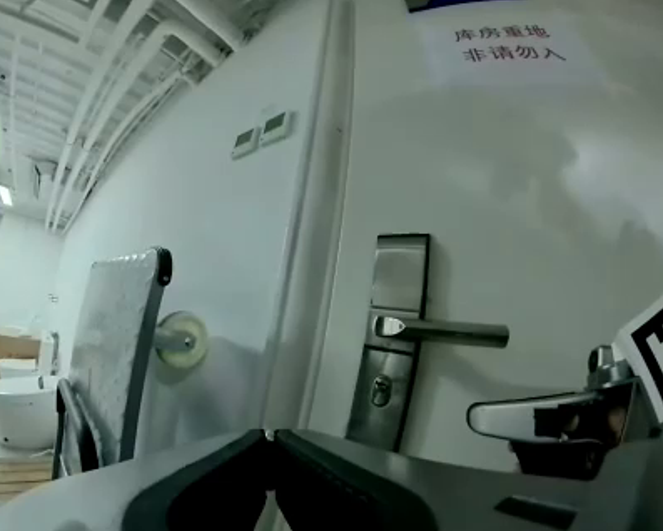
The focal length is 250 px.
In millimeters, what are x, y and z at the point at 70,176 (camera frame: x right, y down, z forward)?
(-2711, -1149, 1815)

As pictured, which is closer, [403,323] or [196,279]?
[403,323]

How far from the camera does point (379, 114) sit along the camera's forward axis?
43.7 centimetres

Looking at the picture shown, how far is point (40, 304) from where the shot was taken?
8.478ft

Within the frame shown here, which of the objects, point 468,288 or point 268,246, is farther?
point 268,246

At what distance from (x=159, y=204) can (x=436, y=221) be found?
0.99 metres

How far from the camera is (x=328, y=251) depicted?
1.334 ft

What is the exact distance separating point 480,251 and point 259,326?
1.210 ft

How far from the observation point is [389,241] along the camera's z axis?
35.1cm

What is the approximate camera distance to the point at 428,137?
385 mm

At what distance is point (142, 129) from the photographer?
1520mm

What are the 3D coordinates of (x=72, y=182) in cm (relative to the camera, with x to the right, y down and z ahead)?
(-282.2, -111.9, 191.7)

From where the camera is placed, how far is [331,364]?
0.33m

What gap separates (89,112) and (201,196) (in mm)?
1653

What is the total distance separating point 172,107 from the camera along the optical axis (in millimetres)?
1231

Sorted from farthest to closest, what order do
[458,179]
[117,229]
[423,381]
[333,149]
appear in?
[117,229]
[333,149]
[458,179]
[423,381]

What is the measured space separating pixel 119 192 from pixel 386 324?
1.91 m

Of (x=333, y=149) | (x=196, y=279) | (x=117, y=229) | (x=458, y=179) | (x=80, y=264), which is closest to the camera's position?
(x=458, y=179)

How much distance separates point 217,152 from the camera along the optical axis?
729 millimetres

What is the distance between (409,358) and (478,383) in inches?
3.32

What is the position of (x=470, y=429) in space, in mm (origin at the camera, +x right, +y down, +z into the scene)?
(168, 176, 247)

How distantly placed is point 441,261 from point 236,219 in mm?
452

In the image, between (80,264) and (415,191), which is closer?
(415,191)
